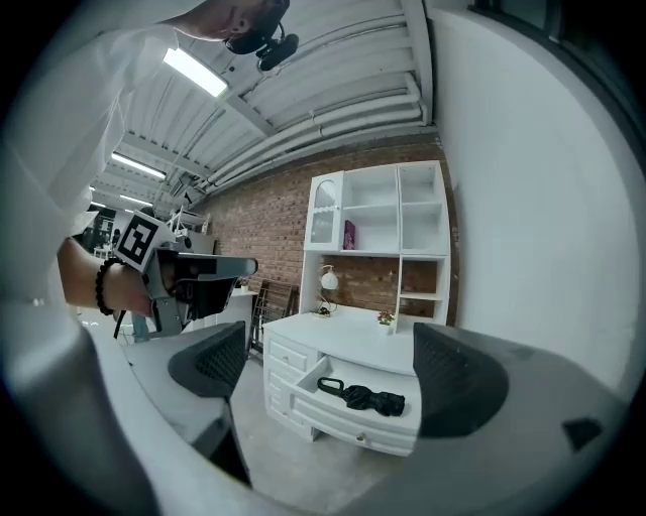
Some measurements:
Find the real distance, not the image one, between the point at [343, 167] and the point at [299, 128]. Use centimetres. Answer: That's roughly 64.6 cm.
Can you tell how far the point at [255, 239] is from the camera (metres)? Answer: Estimated at 2.031 m.
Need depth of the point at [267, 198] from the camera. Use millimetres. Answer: 2034 mm, roughly.
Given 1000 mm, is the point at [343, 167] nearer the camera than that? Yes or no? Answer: No
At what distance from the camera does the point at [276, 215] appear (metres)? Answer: The depth is 1.901 m.
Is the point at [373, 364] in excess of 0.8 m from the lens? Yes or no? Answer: No
